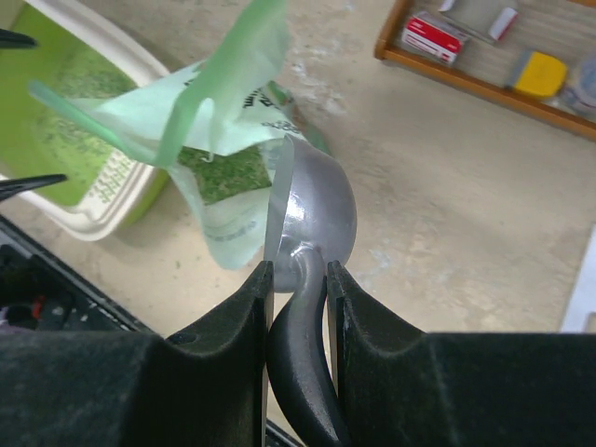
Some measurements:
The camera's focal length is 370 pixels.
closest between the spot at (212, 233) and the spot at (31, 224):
the spot at (212, 233)
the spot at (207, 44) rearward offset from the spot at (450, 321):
11 centimeters
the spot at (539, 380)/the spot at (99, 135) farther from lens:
the spot at (99, 135)
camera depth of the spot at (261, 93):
34 centimeters
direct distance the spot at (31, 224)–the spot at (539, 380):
83 centimeters
